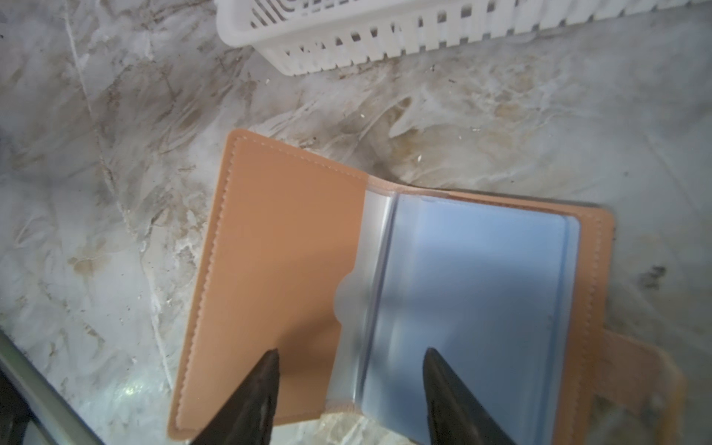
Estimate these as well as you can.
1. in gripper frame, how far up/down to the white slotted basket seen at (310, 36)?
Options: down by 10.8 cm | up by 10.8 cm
up by 10.8 cm
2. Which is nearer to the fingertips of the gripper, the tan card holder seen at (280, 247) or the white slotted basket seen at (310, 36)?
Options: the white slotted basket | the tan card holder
the tan card holder
